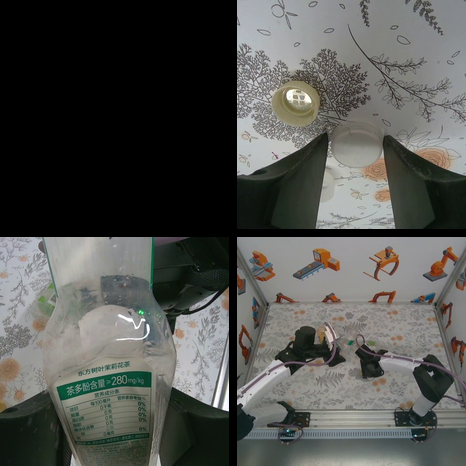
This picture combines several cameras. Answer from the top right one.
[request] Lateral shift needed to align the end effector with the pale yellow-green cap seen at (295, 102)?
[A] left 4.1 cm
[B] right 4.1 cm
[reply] A
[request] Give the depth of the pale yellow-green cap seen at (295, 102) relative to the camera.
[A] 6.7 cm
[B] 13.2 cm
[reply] B
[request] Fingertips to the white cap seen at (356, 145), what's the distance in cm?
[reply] 0.9 cm
